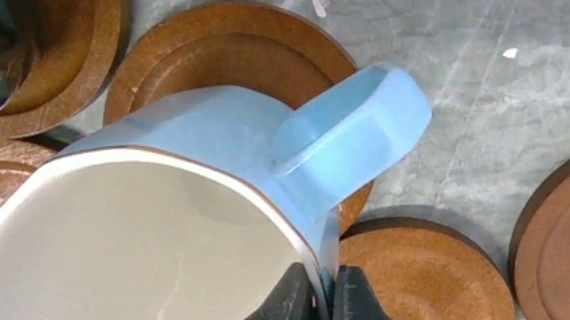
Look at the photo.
Q: How far forward of the tool tip is the light blue cup at column 137, row 249, along the tool axis? No need to be exact. Don't use digits.
A: Two centimetres
Q: hand lined up w/ the light blue cup at column 137, row 249 to within 3.3 centimetres? True or false?
A: False
